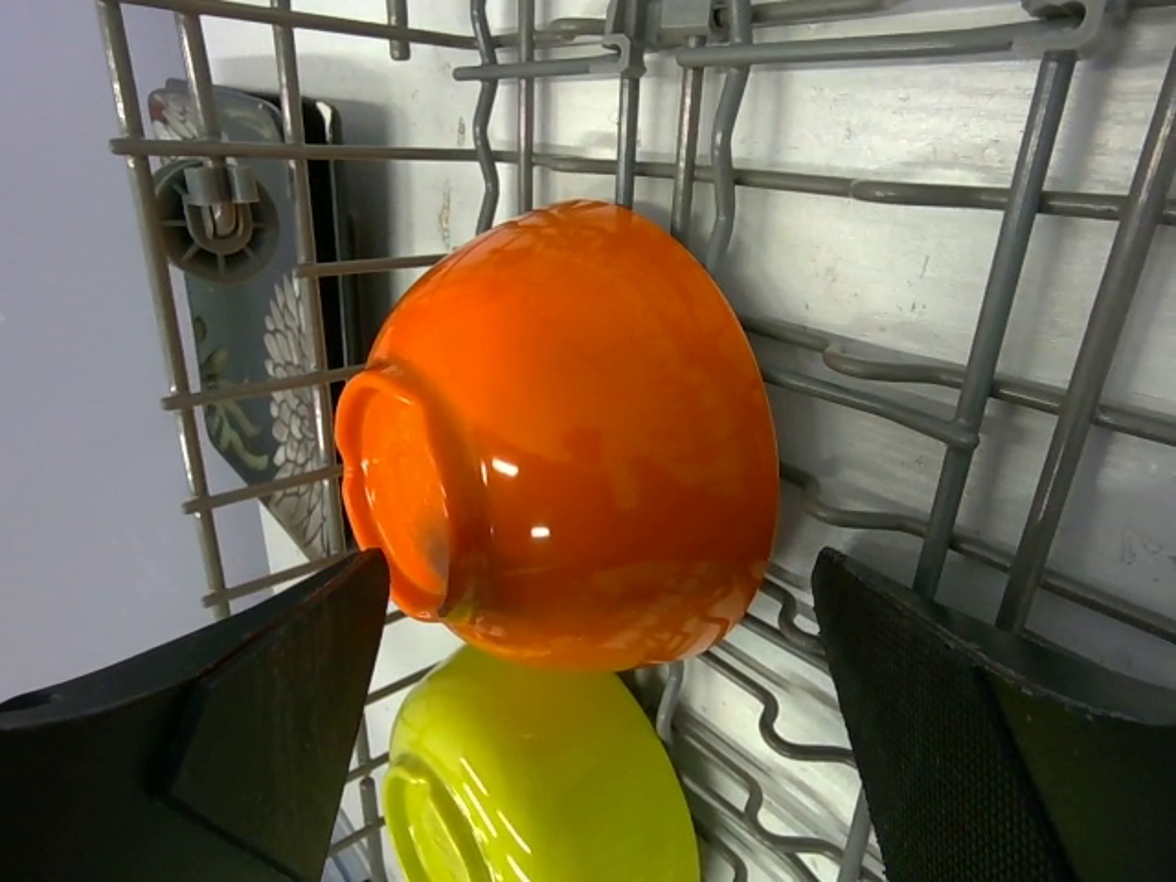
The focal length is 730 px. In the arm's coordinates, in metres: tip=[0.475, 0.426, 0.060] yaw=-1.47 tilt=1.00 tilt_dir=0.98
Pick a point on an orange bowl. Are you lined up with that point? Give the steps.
Orange bowl: at (554, 427)
Where the gripper would land if it went straight down: (595, 539)
Error right in the image: about 0.005 m, after correcting for the viewing angle (in raw pixels, the point is left of the landing spot)
Error up in the image: about 0.028 m
Image right, in the arm's axes = (cos(yaw), sin(yaw)) = (cos(-1.47), sin(-1.47)) = (0.101, -0.995)
Image up, in the arm's axes = (-sin(yaw), cos(yaw)) = (0.995, 0.101)
Move = error right * image right + error up * image up = 0.005 * (0.101, -0.995) + 0.028 * (0.995, 0.101) = (0.028, -0.002) m
Goal = tip + move = (0.475, 0.426) + (0.028, -0.002) = (0.503, 0.424) m
Length of the move = sqrt(0.028^2 + (-0.002)^2) = 0.028 m
Lined up (within 0.02 m)? 0.028 >= 0.02, so no
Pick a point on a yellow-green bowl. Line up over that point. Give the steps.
Yellow-green bowl: at (533, 776)
Where the gripper would land if it went straight down: (595, 539)
Error right in the image: about -0.021 m
Error up in the image: about -0.073 m
Image right, in the arm's axes = (cos(yaw), sin(yaw)) = (cos(-1.47), sin(-1.47)) = (0.101, -0.995)
Image up, in the arm's axes = (-sin(yaw), cos(yaw)) = (0.995, 0.101)
Move = error right * image right + error up * image up = -0.021 * (0.101, -0.995) + (-0.073) * (0.995, 0.101) = (-0.075, 0.014) m
Goal = tip + move = (0.475, 0.426) + (-0.075, 0.014) = (0.400, 0.440) m
Length of the move = sqrt((-0.075)^2 + 0.014^2) = 0.076 m
Lined up to begin with (within 0.02 m)? 0.076 >= 0.02, so no
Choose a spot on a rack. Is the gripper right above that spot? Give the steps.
Rack: at (712, 37)
Where the gripper would land if it went straight down: (595, 539)
Error right in the image: about -0.003 m
Error up in the image: about 0.098 m
Image right, in the arm's axes = (cos(yaw), sin(yaw)) = (cos(-1.47), sin(-1.47)) = (0.101, -0.995)
Image up, in the arm's axes = (-sin(yaw), cos(yaw)) = (0.995, 0.101)
Move = error right * image right + error up * image up = -0.003 * (0.101, -0.995) + 0.098 * (0.995, 0.101) = (0.097, 0.013) m
Goal = tip + move = (0.475, 0.426) + (0.097, 0.013) = (0.572, 0.439) m
Length of the move = sqrt(0.097^2 + 0.013^2) = 0.098 m
Lined up (within 0.02 m)? 0.098 >= 0.02, so no
